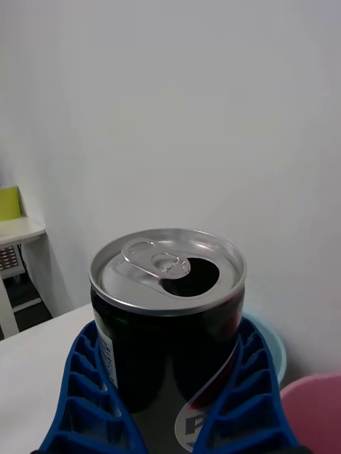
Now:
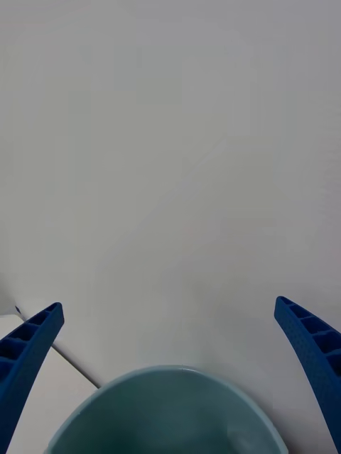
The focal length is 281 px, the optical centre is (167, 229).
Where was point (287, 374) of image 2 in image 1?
[292, 312]
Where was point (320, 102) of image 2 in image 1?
[295, 147]
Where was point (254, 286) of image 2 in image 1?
[270, 252]
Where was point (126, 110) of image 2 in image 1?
[199, 149]
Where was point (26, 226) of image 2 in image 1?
[122, 227]
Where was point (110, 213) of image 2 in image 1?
[185, 212]
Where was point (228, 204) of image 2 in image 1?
[254, 202]
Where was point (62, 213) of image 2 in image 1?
[151, 215]
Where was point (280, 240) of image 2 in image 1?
[282, 221]
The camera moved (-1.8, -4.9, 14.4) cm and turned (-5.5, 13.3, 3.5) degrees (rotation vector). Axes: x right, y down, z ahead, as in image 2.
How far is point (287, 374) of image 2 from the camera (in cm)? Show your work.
Same point in image 1: (292, 312)
Lens distortion: small
Without the rotation = (292, 312) rotated by (5.5, -13.3, -3.5) degrees = (222, 273)
Parallax in y = 273 − 374 = -101 px
Pixels from centre = 273 − 229 = 44 px
Depth = (focal length × move down − pixels from centre × move ahead) ÷ parallax = (281 × (-4.9) − 44 × 14.4) ÷ (-101) = (-1376.9 − 633.6) ÷ (-101) = -2010.5 ÷ (-101) = 19.9 cm
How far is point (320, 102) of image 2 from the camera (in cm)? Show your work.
Same point in image 1: (295, 147)
Lens distortion: small
Without the rotation = (295, 147) rotated by (5.5, -13.3, -3.5) degrees = (220, 118)
Parallax in x = 220 − 320 = -100 px
Pixels from centre = 220 − 167 = 53 px
Depth = (focal length × move right − pixels from centre × move ahead) ÷ parallax = (281 × (-1.8) − 53 × 14.4) ÷ (-100) = (-505.8 − 763.2) ÷ (-100) = -1269 ÷ (-100) = 12.7 cm
